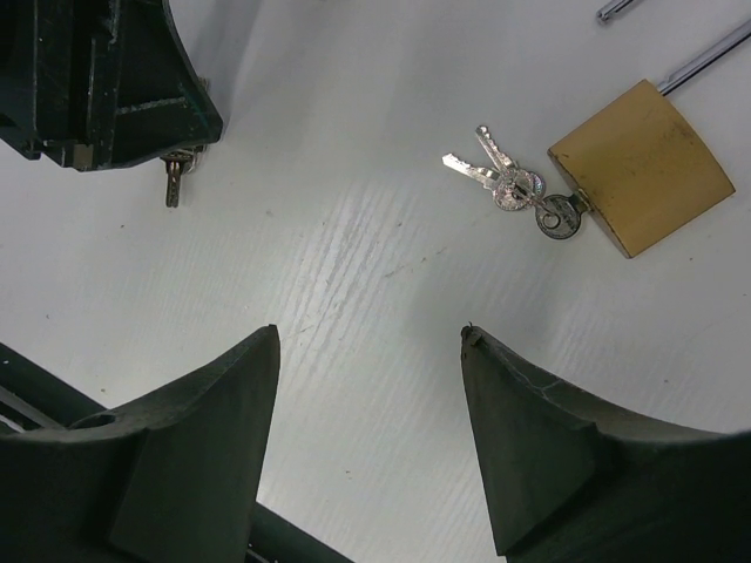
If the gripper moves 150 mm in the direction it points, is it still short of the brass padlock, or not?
nope
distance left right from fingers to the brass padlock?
About 106 mm to the right, I think.
